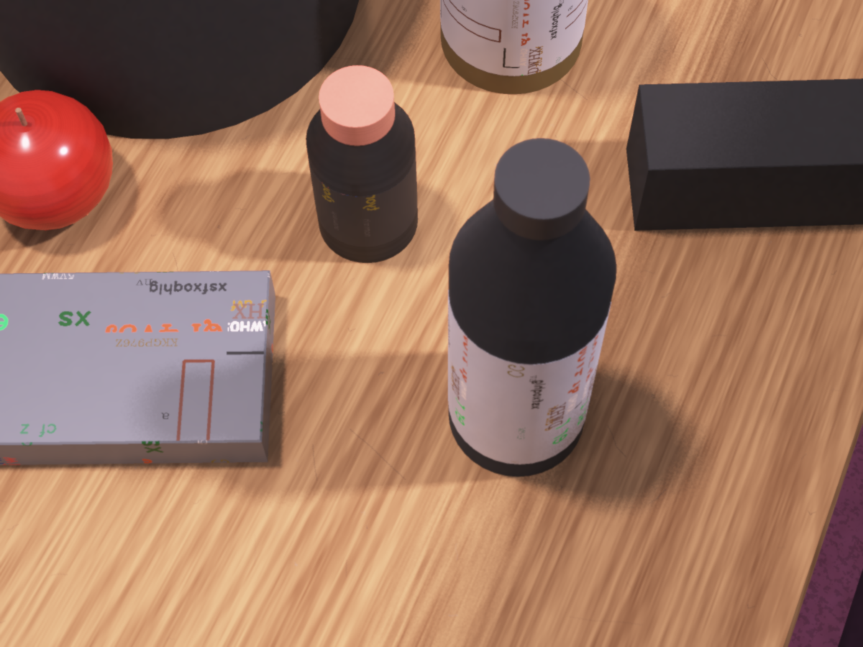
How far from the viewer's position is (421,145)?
0.680 meters

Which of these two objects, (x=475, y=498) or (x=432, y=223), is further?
(x=432, y=223)

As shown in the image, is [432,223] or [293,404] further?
[432,223]

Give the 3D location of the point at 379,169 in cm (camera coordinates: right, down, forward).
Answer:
(-2.1, -6.3, 58.9)

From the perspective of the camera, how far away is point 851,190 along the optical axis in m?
0.630

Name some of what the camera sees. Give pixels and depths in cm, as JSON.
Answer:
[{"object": "bottle", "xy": [362, 167], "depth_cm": 58.7}]

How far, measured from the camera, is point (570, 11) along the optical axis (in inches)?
25.66

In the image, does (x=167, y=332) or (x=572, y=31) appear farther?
(x=572, y=31)

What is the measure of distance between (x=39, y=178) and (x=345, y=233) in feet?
0.437

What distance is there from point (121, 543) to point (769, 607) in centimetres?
26.5

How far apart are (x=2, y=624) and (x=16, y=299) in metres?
0.137

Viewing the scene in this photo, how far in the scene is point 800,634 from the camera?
1.350 meters

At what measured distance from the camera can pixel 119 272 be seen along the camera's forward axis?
0.623 metres

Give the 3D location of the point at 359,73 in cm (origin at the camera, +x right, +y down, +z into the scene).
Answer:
(-2.9, -10.1, 58.0)

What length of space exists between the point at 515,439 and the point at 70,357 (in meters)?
0.191

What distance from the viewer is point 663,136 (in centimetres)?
61.9

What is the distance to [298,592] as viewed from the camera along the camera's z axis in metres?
0.583

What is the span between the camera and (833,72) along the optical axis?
69.6 centimetres
